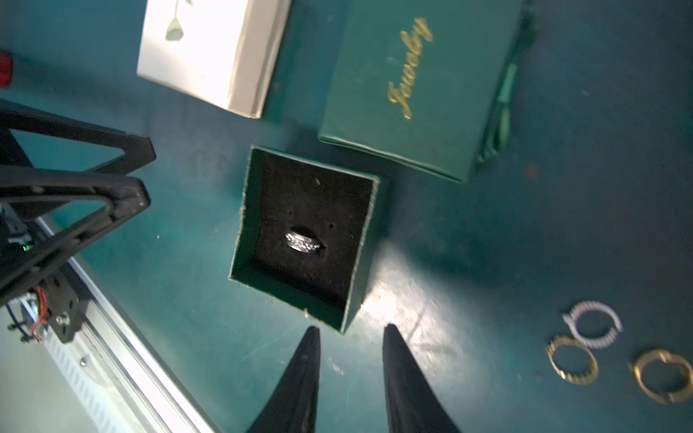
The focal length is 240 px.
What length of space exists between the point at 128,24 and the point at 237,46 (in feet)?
0.595

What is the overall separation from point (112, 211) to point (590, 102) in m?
0.227

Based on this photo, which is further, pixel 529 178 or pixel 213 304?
pixel 213 304

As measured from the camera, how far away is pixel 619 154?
4.38 inches

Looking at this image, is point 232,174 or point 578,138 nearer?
point 578,138

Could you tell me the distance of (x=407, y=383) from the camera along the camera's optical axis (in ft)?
0.230

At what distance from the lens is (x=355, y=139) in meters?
0.132

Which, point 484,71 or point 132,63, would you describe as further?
point 132,63

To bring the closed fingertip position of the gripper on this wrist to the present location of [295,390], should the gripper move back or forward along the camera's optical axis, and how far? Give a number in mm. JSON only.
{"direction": "back", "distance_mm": 22}

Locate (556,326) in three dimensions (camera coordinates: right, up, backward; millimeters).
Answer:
(107, -55, -122)

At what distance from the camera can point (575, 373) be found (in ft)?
0.395

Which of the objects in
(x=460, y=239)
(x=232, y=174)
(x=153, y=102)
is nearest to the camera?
(x=460, y=239)

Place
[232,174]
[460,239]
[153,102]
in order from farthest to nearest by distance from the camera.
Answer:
[153,102] > [232,174] > [460,239]

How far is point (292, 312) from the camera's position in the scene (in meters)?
0.178

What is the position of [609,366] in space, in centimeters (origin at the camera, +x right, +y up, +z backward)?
(12.6, -7.0, -11.6)

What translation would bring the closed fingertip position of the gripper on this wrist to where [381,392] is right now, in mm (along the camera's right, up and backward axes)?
(18, -59, -62)

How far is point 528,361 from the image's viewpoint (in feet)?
0.418

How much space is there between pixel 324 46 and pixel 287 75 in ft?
0.105

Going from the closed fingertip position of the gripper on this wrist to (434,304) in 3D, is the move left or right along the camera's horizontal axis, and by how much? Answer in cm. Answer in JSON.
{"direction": "right", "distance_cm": 4.8}

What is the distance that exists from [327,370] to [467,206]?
0.453 ft

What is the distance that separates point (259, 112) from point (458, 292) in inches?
6.75

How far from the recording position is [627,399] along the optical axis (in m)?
0.114

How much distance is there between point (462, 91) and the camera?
114mm

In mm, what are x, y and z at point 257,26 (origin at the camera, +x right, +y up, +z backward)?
(-54, 105, -148)

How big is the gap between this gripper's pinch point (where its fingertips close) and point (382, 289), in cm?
6.2

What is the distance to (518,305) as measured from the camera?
0.420ft

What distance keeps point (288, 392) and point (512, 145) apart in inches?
5.61
